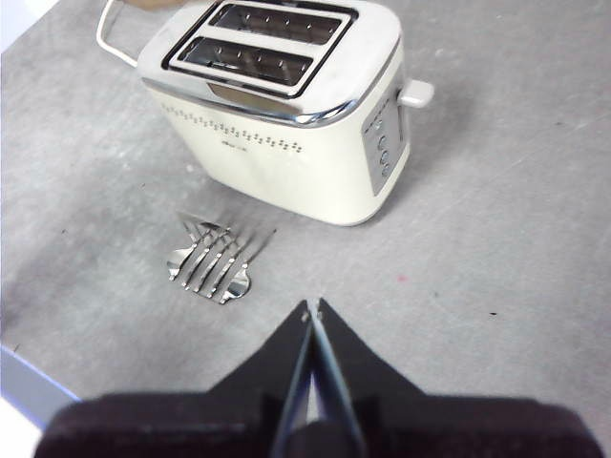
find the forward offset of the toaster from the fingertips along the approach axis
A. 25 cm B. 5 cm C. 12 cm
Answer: A
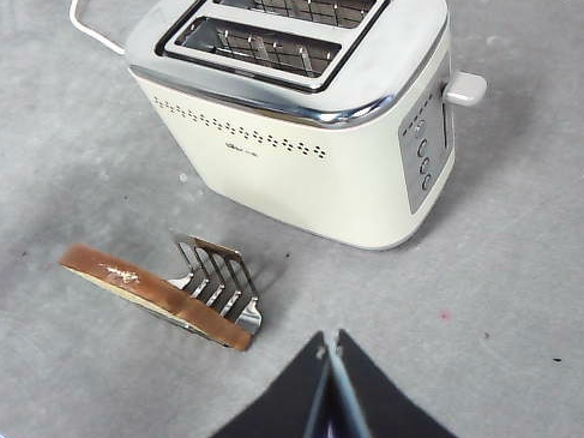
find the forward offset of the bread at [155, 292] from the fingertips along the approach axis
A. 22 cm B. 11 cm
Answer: A
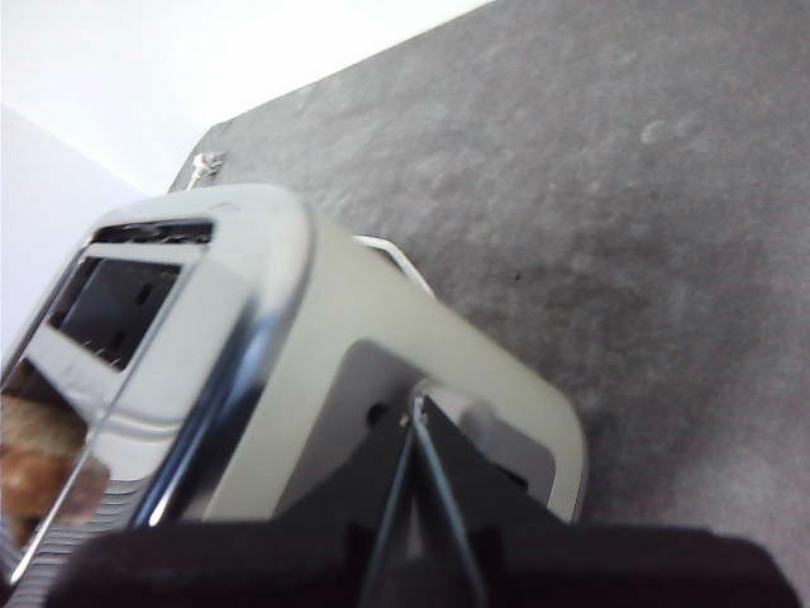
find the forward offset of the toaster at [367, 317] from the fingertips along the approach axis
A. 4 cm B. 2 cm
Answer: A
